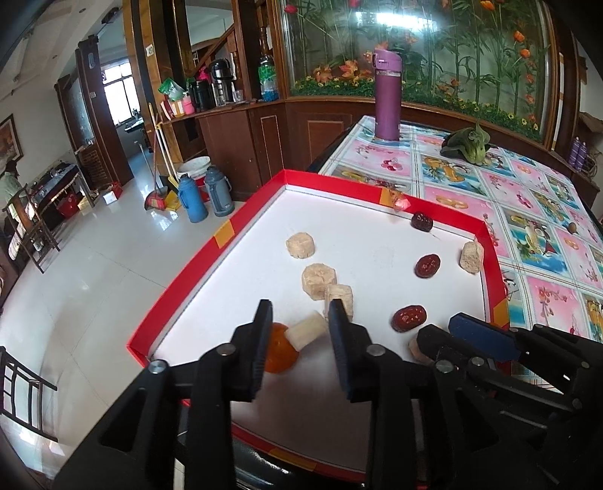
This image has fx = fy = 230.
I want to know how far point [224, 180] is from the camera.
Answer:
1.49 metres
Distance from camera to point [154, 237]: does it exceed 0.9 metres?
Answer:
yes
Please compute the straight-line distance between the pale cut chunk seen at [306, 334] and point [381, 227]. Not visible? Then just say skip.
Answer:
0.16 metres
